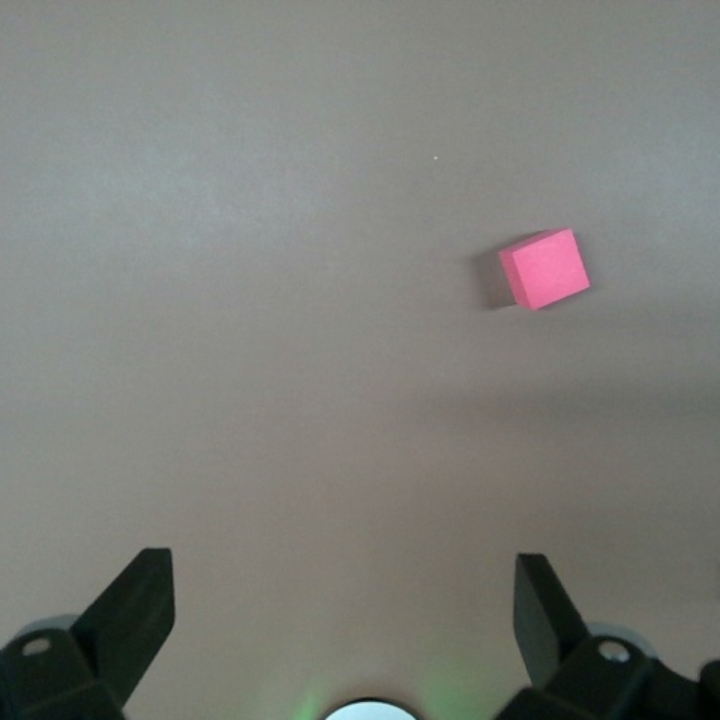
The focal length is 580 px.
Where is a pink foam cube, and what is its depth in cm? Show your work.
Position in the image: (545, 269)
Endpoints: (510, 281), (579, 256)
Span in pixels = sqrt((579 - 510)^2 + (281 - 256)^2) = 73 px
True span: about 6.7 cm
Distance = focal length * true span / span in pixels = 580 * 6.7 / 73 = 53.2 cm
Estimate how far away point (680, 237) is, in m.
0.596
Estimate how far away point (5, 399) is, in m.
0.634
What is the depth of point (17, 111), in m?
0.570
